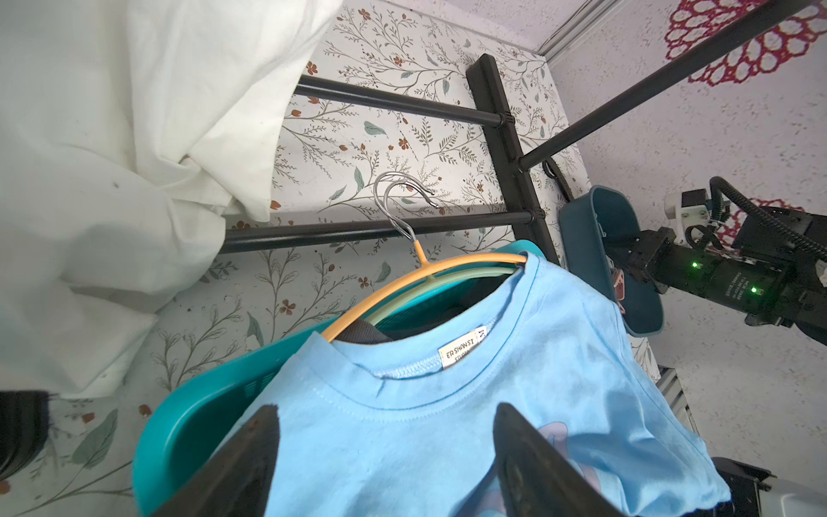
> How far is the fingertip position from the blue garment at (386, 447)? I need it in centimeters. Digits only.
9
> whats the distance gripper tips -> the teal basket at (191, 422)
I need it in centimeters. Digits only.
11
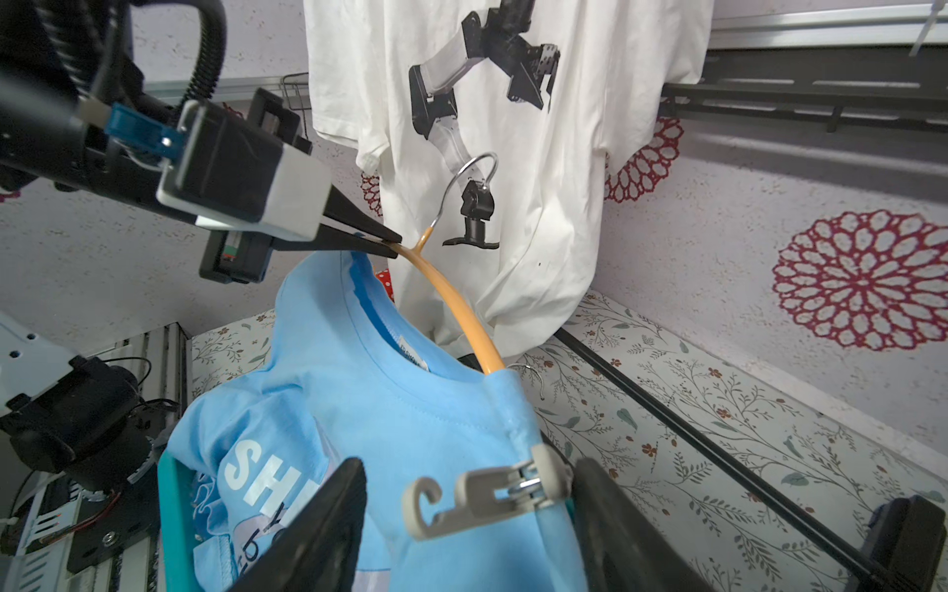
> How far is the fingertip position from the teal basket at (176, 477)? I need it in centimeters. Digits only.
34
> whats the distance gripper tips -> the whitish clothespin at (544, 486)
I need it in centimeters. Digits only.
2
